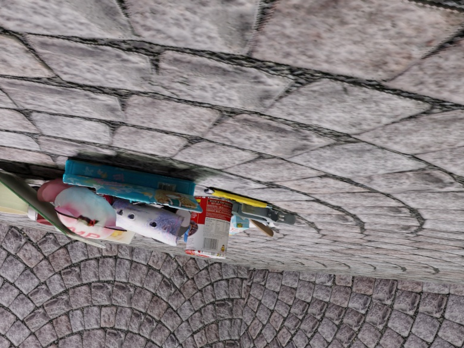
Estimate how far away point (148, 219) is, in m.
1.16
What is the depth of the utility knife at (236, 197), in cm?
105.3
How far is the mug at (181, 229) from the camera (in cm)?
131.9
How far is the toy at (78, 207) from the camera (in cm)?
104.8
